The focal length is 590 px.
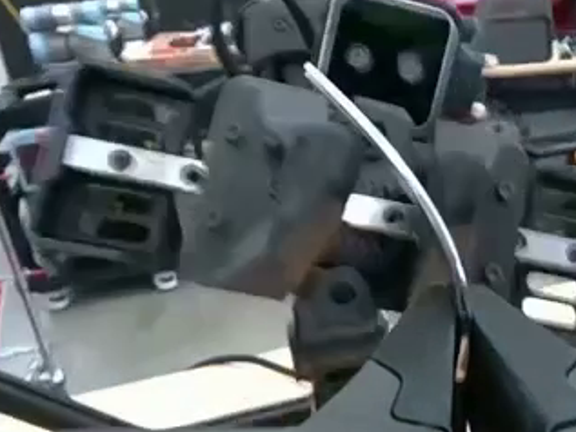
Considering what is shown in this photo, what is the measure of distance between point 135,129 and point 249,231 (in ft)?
0.177

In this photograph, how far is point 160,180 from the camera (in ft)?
0.605

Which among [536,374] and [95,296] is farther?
[95,296]

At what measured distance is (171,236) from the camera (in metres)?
0.185

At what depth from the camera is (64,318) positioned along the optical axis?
2.572 metres

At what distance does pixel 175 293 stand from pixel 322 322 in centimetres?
250.7

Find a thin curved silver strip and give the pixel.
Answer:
(413,186)

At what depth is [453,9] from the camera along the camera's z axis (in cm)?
20.3

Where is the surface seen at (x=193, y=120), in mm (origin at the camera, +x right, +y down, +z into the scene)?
(-29, -31, 197)

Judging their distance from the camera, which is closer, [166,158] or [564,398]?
[564,398]

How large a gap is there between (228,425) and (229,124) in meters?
0.482

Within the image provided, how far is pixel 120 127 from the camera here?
192 mm

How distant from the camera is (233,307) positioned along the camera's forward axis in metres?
2.458

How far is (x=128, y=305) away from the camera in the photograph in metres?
2.585

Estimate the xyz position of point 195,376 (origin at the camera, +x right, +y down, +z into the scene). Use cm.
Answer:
(-10.0, 18.1, 69.2)

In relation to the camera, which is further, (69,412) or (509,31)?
(509,31)

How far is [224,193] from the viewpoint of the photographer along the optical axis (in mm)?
170

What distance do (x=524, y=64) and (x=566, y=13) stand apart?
135.7 centimetres
